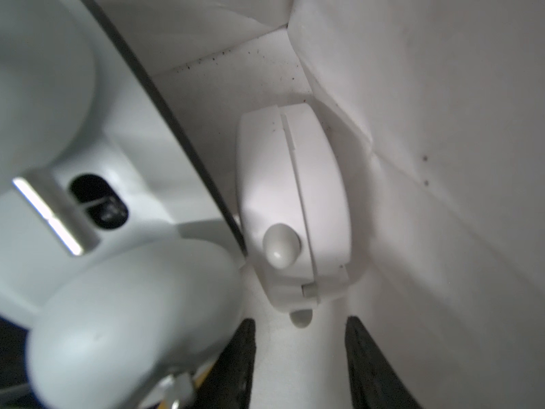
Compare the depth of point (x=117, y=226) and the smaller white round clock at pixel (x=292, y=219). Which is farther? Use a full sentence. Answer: Comparing point (x=117, y=226) with the smaller white round clock at pixel (x=292, y=219), the object at greater depth is the smaller white round clock at pixel (x=292, y=219).
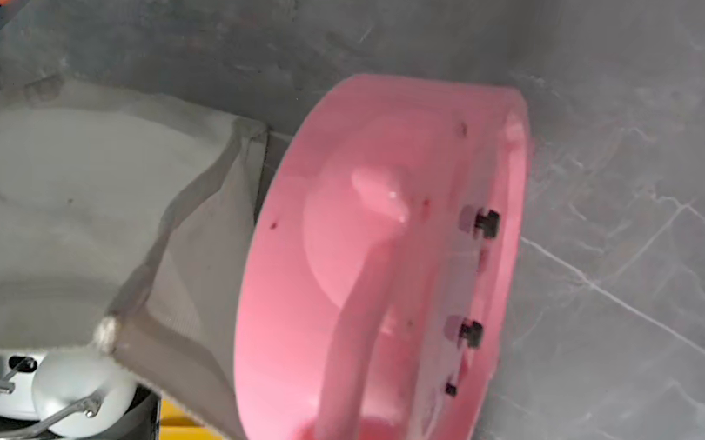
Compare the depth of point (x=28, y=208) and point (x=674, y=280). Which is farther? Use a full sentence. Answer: Comparing point (x=28, y=208) with point (x=674, y=280), the object at greater depth is point (x=674, y=280).
